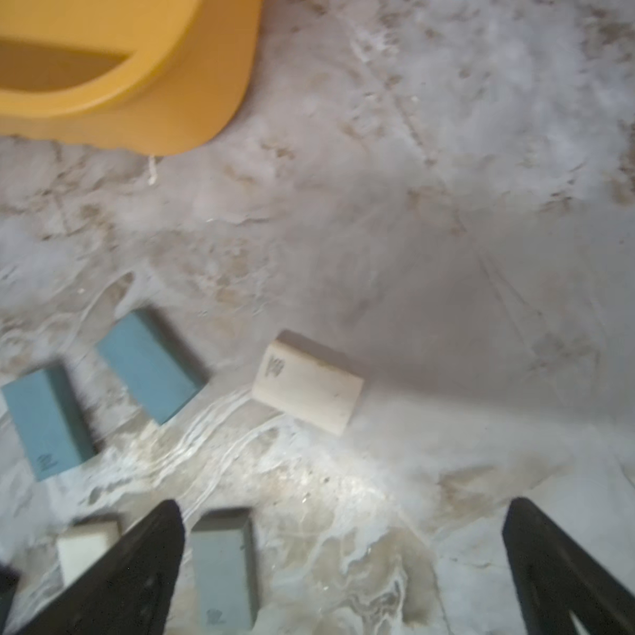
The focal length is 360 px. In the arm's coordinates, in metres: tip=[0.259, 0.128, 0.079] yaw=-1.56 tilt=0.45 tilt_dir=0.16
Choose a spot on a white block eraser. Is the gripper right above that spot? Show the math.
White block eraser: at (309, 389)
Where the gripper would land: (359, 433)
Offset right in the image ≈ -0.021 m
Offset up in the image ≈ 0.020 m
Image right, in the arm's axes = (cos(yaw), sin(yaw)) = (cos(-1.56), sin(-1.56)) = (0.011, -1.000)
Image up, in the arm's axes = (-sin(yaw), cos(yaw)) = (1.000, 0.011)
Move = offset right × image right + offset up × image up = -0.021 × (0.011, -1.000) + 0.020 × (1.000, 0.011) = (0.020, 0.021) m
New position = tip + move = (0.259, 0.128) + (0.020, 0.021) = (0.279, 0.149) m
Length of the move = √(0.020² + 0.021²) = 0.029 m
Lined up (within 0.02 m)? 0.029 ≥ 0.02, so no
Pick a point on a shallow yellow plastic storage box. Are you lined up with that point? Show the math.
Shallow yellow plastic storage box: at (101, 96)
Where the gripper would land: (359, 433)
Offset right in the image ≈ -0.065 m
Offset up in the image ≈ 0.104 m
Image right, in the arm's axes = (cos(yaw), sin(yaw)) = (cos(-1.56), sin(-1.56)) = (0.011, -1.000)
Image up, in the arm's axes = (-sin(yaw), cos(yaw)) = (1.000, 0.011)
Move = offset right × image right + offset up × image up = -0.065 × (0.011, -1.000) + 0.104 × (1.000, 0.011) = (0.103, 0.066) m
New position = tip + move = (0.259, 0.128) + (0.103, 0.066) = (0.362, 0.194) m
Length of the move = √(0.103² + 0.066²) = 0.122 m
Lined up (within 0.02 m)? 0.122 ≥ 0.02, so no
